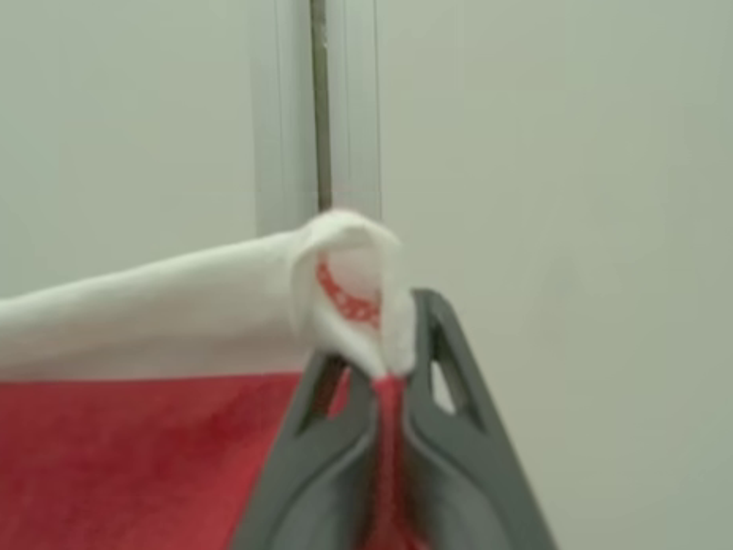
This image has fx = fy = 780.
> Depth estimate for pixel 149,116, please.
From the lens, pixel 149,116 is about 56.4 centimetres away.
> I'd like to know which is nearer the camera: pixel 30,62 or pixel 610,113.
Between pixel 30,62 and pixel 610,113, the one more in the foreground is pixel 610,113.
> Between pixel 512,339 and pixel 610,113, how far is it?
From pixel 610,113 to pixel 512,339 it is 15.1 centimetres.
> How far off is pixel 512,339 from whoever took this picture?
Looking through the camera, pixel 512,339 is about 48.7 centimetres away.
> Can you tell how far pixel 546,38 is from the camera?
Looking through the camera, pixel 546,38 is about 48.3 centimetres away.
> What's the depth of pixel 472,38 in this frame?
In camera coordinates, pixel 472,38 has a depth of 49.5 centimetres.
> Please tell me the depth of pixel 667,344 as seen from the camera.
From the lens, pixel 667,344 is about 46.1 centimetres away.
